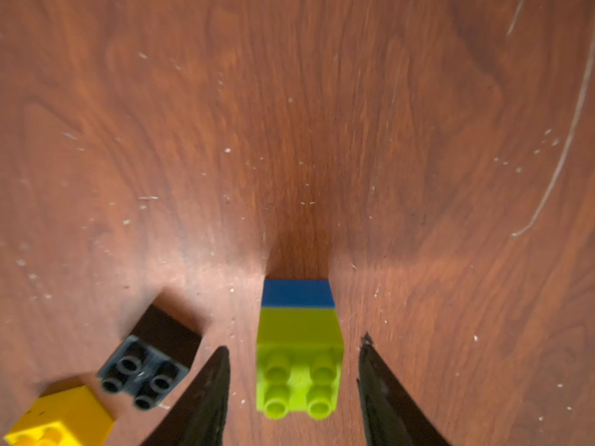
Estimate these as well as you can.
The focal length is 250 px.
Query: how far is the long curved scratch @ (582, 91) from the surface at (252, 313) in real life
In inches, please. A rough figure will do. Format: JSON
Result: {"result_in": 6}
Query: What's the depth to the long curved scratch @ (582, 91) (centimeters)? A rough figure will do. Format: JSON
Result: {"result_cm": 10}
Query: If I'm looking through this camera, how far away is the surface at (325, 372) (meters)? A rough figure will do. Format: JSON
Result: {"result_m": 0.09}
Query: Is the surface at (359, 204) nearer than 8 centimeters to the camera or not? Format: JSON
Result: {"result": false}
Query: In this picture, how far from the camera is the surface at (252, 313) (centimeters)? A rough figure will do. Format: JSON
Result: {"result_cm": 13}
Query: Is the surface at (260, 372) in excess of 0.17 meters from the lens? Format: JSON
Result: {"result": false}
